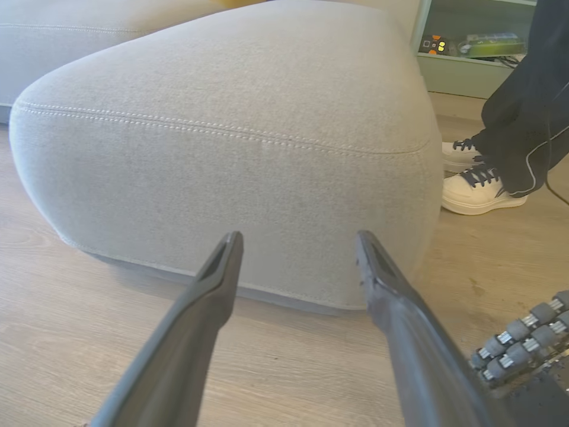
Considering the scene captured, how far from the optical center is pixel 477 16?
1.272 meters

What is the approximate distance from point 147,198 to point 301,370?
1.080ft

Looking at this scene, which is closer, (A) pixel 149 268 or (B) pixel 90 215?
(B) pixel 90 215

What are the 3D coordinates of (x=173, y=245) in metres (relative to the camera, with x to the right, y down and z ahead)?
(-0.145, 0.042, 0.398)

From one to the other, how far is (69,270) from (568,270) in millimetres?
1044

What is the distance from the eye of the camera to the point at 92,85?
34.7cm

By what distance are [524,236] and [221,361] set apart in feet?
2.426

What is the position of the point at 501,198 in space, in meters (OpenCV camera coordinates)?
(0.573, -0.040, 0.724)

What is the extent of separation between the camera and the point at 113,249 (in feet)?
1.463

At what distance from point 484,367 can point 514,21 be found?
1.651m

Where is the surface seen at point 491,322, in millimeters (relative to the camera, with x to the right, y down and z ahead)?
(377, 201, 503)

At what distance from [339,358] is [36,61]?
993mm

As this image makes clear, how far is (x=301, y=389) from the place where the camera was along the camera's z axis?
1.401 ft

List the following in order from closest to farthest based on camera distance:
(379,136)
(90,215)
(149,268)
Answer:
1. (379,136)
2. (90,215)
3. (149,268)

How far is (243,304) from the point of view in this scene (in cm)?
52.8

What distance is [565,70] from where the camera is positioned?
1.550 ft

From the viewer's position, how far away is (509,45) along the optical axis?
124.5 cm

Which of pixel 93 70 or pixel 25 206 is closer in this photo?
pixel 93 70

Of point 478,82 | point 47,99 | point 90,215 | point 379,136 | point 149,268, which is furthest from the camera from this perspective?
point 478,82

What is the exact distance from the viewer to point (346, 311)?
518 mm

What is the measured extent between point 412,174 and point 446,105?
1.266 meters

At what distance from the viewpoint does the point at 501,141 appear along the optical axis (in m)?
0.671

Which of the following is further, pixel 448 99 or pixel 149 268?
pixel 448 99
